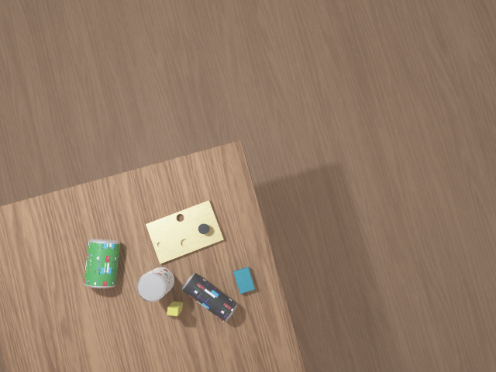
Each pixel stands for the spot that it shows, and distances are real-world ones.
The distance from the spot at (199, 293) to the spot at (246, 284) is 12 centimetres.
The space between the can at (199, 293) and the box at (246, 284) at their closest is 2 centimetres.
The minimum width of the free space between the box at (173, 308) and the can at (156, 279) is 3 centimetres.
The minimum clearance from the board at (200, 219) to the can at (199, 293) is 5 centimetres.
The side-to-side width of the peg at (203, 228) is 3 centimetres.
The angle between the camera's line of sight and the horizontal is 85°.
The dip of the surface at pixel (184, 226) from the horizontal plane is 0°.
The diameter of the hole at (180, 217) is 2 centimetres.
